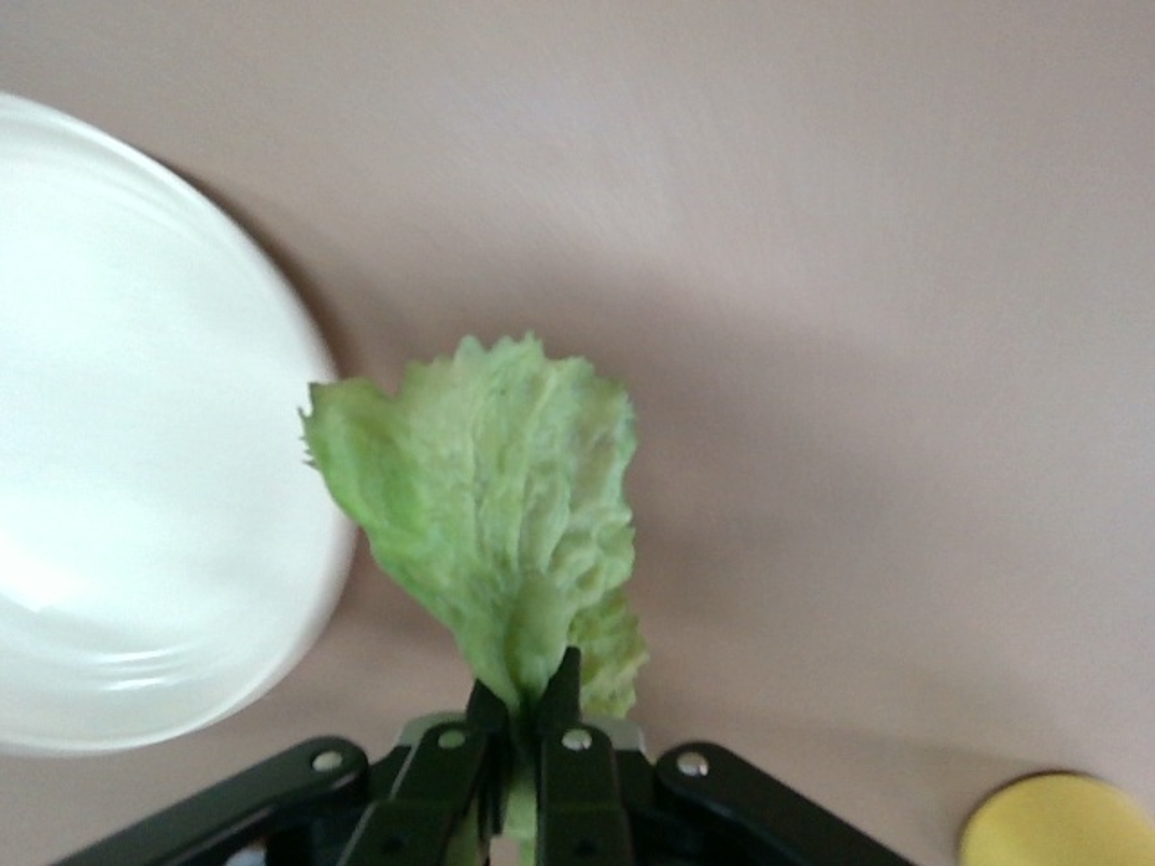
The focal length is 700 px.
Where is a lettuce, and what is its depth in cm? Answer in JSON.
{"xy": [479, 477], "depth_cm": 13.5}
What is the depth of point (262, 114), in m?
0.207
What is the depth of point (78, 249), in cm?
21.1
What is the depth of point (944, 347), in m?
0.218
